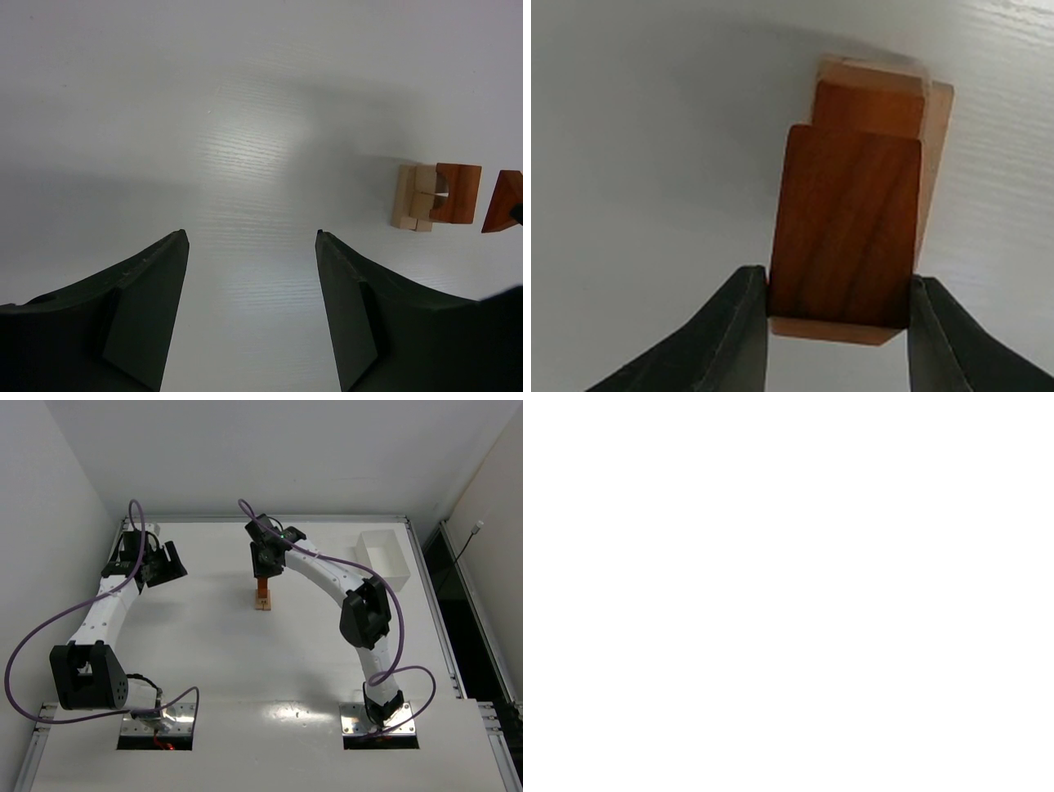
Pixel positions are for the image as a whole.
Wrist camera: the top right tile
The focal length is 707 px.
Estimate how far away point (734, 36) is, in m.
0.262
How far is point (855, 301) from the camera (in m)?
0.146
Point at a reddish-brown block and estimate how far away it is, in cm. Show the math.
Position in the image: (843, 234)
Edges: (781, 189), (924, 217)
Span in the image = √((924 − 781)² + (217 − 189)²) = 146 px
Actual span ≈ 3.2 cm
Distance from the camera = focal length × actual span ÷ span in the image = 707 × 3.2 ÷ 146 = 15.5 cm
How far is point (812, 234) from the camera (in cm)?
14.8
